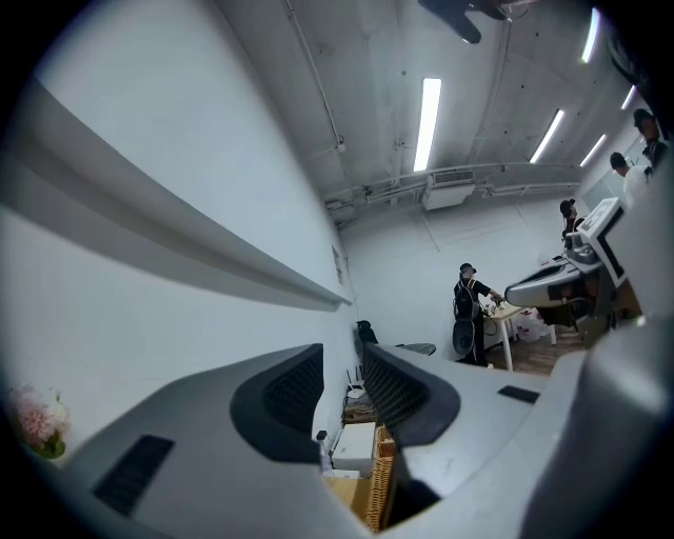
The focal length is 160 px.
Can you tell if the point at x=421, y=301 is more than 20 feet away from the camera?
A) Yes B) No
B
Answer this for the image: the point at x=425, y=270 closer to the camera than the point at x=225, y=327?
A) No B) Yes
A
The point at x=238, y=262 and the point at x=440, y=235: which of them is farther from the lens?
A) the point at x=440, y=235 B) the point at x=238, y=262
A
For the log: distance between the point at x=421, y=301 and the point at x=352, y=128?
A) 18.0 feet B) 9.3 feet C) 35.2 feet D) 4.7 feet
B
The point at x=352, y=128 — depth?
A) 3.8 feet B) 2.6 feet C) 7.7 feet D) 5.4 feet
D
